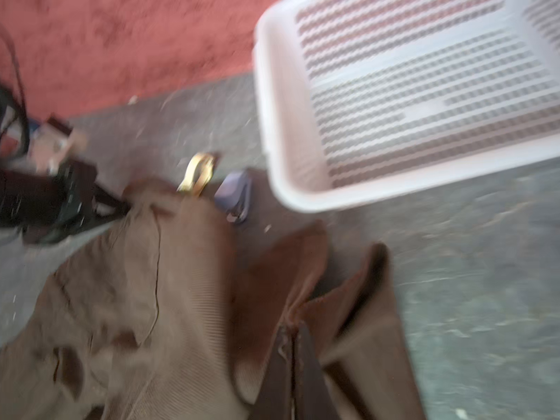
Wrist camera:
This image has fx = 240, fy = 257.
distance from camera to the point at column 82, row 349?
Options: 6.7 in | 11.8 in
11.8 in
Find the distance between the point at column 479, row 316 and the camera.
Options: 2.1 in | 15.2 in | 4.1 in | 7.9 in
7.9 in
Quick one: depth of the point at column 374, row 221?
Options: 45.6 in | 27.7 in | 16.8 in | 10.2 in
10.2 in
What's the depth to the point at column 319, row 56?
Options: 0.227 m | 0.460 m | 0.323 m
0.323 m
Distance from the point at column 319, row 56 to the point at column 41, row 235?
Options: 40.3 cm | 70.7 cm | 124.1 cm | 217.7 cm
40.3 cm
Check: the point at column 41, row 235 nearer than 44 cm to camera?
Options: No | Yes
Yes
